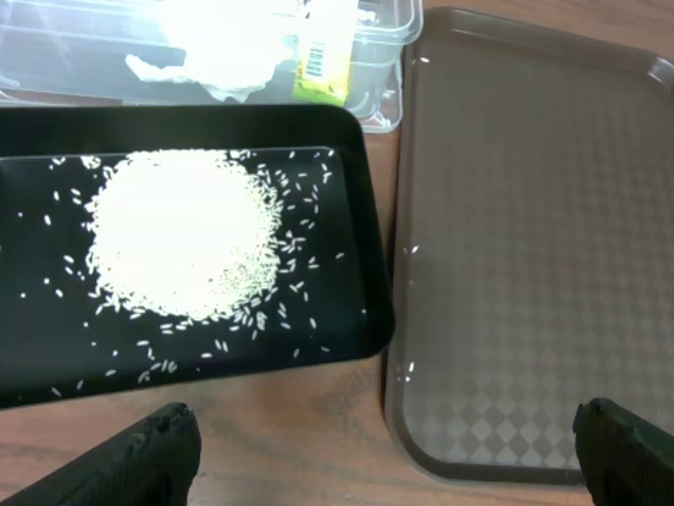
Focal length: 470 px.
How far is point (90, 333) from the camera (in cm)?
28.9
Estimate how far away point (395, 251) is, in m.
0.35
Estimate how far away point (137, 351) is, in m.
0.29
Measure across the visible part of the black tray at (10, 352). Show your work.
True size ~ 18.4 cm
Edges: (120, 108), (158, 384)
Size in pixels = sqrt((158 - 120)**2 + (384 - 108)**2) = 279 px
